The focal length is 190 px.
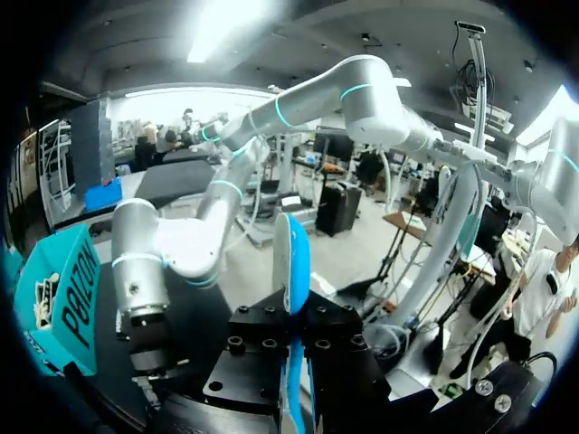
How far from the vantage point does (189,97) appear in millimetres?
3508

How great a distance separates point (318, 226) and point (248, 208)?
3.140 feet

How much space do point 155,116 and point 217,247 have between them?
16.702 ft

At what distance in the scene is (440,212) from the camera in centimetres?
51.0

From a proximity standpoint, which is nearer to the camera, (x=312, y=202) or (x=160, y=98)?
(x=312, y=202)

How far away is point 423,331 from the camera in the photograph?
2.491 ft

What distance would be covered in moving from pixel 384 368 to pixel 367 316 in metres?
0.340

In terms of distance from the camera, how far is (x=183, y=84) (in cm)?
322.7

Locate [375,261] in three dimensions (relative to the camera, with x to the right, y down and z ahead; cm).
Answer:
(84.8, 41.0, 185.3)

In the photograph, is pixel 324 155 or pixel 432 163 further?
pixel 324 155

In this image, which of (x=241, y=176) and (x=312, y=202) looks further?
(x=312, y=202)

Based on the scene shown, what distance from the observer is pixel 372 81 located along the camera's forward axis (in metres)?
0.258

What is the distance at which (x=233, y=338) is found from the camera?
0.066m

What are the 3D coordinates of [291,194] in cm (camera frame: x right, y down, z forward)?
(-3.2, -29.8, 205.1)

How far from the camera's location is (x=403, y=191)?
3512 mm

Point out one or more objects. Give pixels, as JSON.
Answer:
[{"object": "insole", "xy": [291, 262]}]

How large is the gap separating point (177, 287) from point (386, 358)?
1015mm

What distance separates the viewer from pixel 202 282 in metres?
0.333
